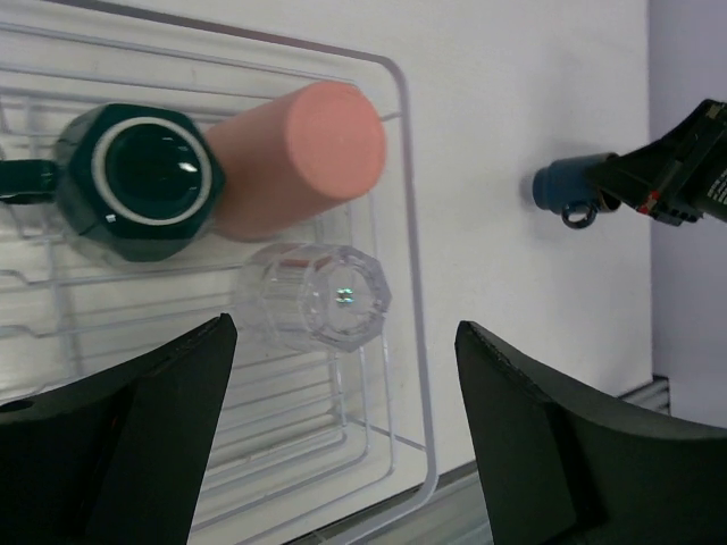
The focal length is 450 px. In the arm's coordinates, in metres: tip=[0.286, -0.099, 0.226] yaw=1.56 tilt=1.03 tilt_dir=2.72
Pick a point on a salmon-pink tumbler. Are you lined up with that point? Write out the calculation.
Salmon-pink tumbler: at (301, 153)
Spot straight below the gripper: (191, 302)
Gap right in the picture ≈ 0.015 m
Gap up in the picture ≈ 0.077 m
Picture right, in the arm's axes = (cos(yaw), sin(yaw)) = (cos(1.56), sin(1.56)) = (0.011, 1.000)
Picture up, in the arm's axes = (-sin(yaw), cos(yaw)) = (-1.000, 0.011)
Move = gap right · picture right + gap up · picture up = 0.015 · (0.011, 1.000) + 0.077 · (-1.000, 0.011) = (-0.077, 0.016) m
New position = tip + move = (0.286, -0.099) + (-0.077, 0.016) = (0.209, -0.083) m
Distance to move = √((-0.077)² + 0.016²) = 0.079 m
Lined up (within 0.02 m)? 0.079 ≥ 0.02, so no
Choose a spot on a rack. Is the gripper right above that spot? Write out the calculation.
Rack: at (311, 443)
Spot straight below the gripper: (191, 302)
Gap right in the picture ≈ 0.105 m
Gap up in the picture ≈ -0.126 m
Picture right, in the arm's axes = (cos(yaw), sin(yaw)) = (cos(1.56), sin(1.56)) = (0.011, 1.000)
Picture up, in the arm's axes = (-sin(yaw), cos(yaw)) = (-1.000, 0.011)
Move = gap right · picture right + gap up · picture up = 0.105 · (0.011, 1.000) + (-0.126) · (-1.000, 0.011) = (0.127, 0.104) m
New position = tip + move = (0.286, -0.099) + (0.127, 0.104) = (0.413, 0.005) m
Distance to move = √(0.127² + 0.104²) = 0.164 m
Lined up (within 0.02 m)? 0.164 ≥ 0.02, so no
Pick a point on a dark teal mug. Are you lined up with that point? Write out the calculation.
Dark teal mug: at (132, 178)
Spot straight below the gripper: (191, 302)
Gap right in the picture ≈ -0.057 m
Gap up in the picture ≈ 0.057 m
Picture right, in the arm's axes = (cos(yaw), sin(yaw)) = (cos(1.56), sin(1.56)) = (0.011, 1.000)
Picture up, in the arm's axes = (-sin(yaw), cos(yaw)) = (-1.000, 0.011)
Move = gap right · picture right + gap up · picture up = -0.057 · (0.011, 1.000) + 0.057 · (-1.000, 0.011) = (-0.058, -0.056) m
New position = tip + move = (0.286, -0.099) + (-0.058, -0.056) = (0.228, -0.155) m
Distance to move = √((-0.058)² + (-0.056)²) = 0.081 m
Lined up (within 0.02 m)? 0.081 ≥ 0.02, so no
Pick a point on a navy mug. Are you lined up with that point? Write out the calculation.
Navy mug: at (563, 192)
Spot straight below the gripper: (191, 302)
Gap right in the picture ≈ 0.369 m
Gap up in the picture ≈ 0.117 m
Picture right, in the arm's axes = (cos(yaw), sin(yaw)) = (cos(1.56), sin(1.56)) = (0.011, 1.000)
Picture up, in the arm's axes = (-sin(yaw), cos(yaw)) = (-1.000, 0.011)
Move = gap right · picture right + gap up · picture up = 0.369 · (0.011, 1.000) + 0.117 · (-1.000, 0.011) = (-0.113, 0.370) m
New position = tip + move = (0.286, -0.099) + (-0.113, 0.370) = (0.173, 0.271) m
Distance to move = √((-0.113)² + 0.370²) = 0.387 m
Lined up (within 0.02 m)? 0.387 ≥ 0.02, so no
